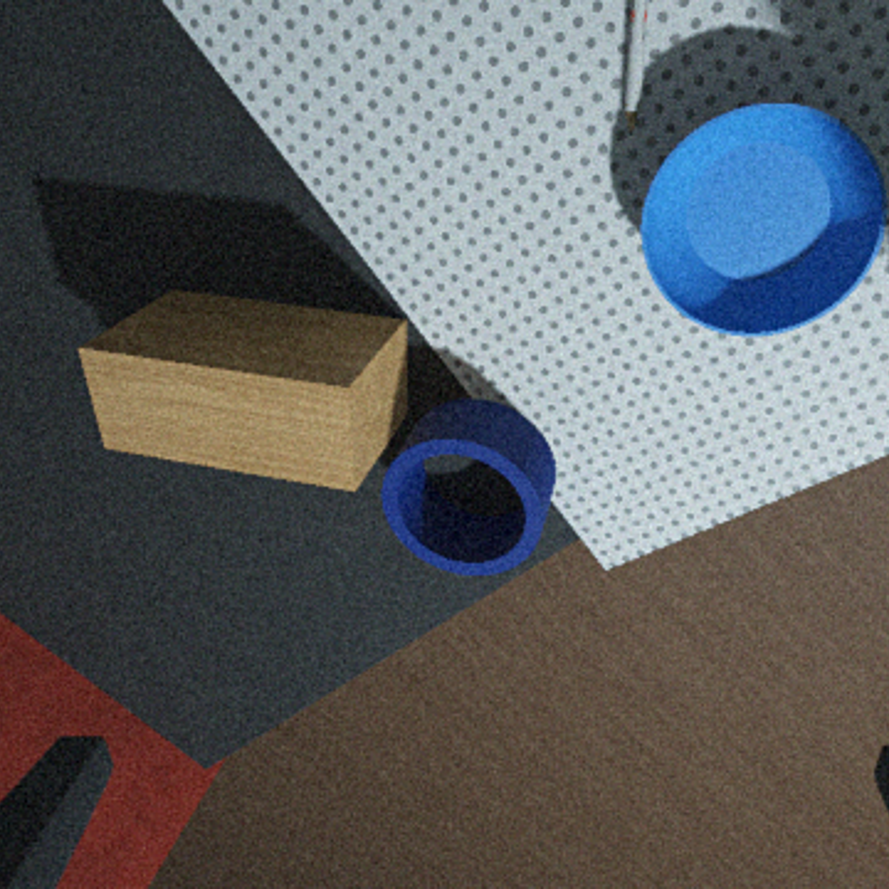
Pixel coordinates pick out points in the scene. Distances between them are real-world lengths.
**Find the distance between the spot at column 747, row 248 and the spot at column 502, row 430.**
Around 6.3 in

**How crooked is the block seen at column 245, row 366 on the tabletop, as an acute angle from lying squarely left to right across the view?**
Around 0°

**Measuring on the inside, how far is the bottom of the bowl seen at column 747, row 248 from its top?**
Around 1.0 in

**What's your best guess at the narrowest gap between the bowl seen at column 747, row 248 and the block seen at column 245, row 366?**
Around 5.6 in

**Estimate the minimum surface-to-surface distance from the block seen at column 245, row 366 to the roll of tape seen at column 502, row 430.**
Around 0.3 in

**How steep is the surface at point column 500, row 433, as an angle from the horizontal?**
Around 90°

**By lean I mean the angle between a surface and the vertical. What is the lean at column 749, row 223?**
Around 90°

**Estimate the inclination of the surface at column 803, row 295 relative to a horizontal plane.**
Around 53°

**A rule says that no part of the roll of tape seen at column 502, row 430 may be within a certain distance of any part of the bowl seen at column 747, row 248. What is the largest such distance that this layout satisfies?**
Around 4.6 in

